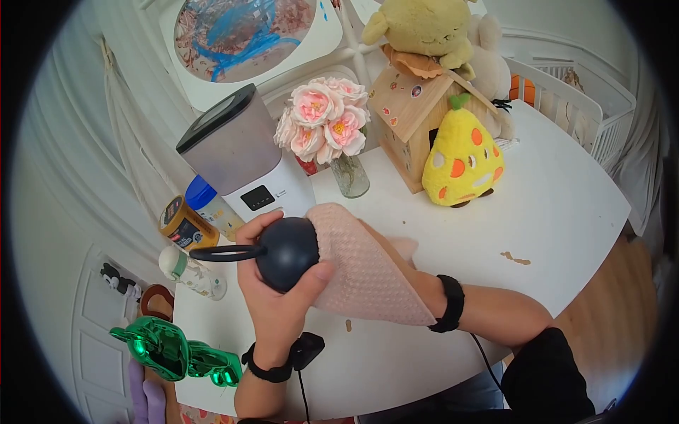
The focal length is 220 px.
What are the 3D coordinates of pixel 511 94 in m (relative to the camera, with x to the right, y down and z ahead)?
(0.715, -0.486, 0.633)

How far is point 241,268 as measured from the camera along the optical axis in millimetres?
185

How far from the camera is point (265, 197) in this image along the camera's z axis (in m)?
0.433

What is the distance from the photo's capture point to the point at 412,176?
0.463 metres

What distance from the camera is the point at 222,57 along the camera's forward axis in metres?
0.402

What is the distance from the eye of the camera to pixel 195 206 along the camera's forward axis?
0.442 metres

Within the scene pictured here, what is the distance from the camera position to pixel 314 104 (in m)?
0.333

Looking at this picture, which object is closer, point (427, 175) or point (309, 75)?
point (427, 175)

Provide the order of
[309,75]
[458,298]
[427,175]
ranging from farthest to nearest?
[309,75] > [427,175] > [458,298]

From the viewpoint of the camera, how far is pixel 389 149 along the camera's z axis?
55.8 cm

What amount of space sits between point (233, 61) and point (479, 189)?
25.72 inches

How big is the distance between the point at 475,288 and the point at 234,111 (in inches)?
16.75

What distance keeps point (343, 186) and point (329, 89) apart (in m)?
0.227

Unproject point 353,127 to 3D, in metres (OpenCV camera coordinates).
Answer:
(0.015, -0.138, 0.358)

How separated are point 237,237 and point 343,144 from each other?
237 millimetres

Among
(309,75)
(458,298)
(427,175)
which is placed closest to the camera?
(458,298)

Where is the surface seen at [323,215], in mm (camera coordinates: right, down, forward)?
(-20, 7, 197)

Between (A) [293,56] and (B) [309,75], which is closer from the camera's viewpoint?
(A) [293,56]

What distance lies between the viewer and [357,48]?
1.579 ft

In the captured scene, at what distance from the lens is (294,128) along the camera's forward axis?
14.14 inches

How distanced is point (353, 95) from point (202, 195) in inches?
15.52

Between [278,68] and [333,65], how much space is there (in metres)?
0.159
